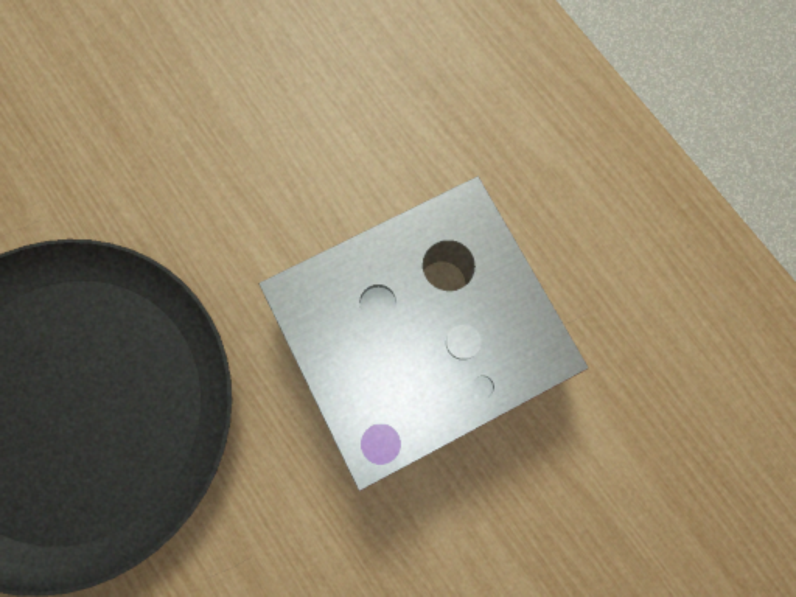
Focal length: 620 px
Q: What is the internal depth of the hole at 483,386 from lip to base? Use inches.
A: 0.2
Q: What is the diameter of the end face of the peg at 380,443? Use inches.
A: 0.8
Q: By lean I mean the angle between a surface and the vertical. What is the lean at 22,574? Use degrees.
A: 54
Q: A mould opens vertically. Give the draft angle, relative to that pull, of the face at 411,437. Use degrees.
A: 90
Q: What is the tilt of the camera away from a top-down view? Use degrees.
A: 12
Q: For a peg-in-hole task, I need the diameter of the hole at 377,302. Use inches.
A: 0.7
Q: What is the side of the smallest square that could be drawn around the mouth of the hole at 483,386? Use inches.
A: 0.4
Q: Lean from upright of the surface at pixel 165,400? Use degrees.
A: 90
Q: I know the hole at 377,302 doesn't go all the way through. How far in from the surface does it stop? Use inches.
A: 0.3
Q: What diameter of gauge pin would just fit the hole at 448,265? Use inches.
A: 1.1
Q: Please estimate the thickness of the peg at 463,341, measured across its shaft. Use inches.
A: 0.7
